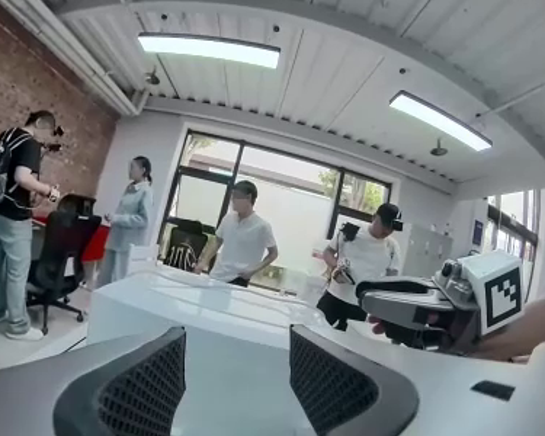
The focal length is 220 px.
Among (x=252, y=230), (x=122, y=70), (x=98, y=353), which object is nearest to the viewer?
(x=98, y=353)

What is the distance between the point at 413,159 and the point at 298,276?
8.894 feet

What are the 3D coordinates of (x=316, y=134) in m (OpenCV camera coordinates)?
(0.691, -1.284, 3.285)

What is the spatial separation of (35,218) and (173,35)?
254.1 cm

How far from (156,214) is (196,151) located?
123.6 cm

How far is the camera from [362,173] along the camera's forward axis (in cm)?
371.3

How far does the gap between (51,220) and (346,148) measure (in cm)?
371.6

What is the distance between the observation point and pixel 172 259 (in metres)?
2.52

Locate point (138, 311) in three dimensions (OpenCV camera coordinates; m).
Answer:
(-0.216, 0.157, 0.301)

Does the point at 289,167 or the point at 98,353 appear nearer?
the point at 98,353

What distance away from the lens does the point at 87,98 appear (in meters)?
2.12

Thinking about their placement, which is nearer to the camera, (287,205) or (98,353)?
(98,353)

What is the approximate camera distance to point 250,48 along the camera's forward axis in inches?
58.27

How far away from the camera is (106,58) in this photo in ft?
6.71

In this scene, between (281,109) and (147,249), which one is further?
(281,109)

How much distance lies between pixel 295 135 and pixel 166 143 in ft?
6.69

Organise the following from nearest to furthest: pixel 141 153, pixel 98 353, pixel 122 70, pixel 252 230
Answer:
pixel 98 353, pixel 252 230, pixel 122 70, pixel 141 153

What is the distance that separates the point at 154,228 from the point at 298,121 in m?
2.77

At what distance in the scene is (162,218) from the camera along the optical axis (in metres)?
3.17

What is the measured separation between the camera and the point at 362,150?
3.38 m

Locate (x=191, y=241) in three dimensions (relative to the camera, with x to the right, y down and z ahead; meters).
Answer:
(-1.050, 0.315, 2.693)

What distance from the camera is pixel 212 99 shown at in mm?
2980

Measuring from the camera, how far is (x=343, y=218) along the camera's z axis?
365.3 cm
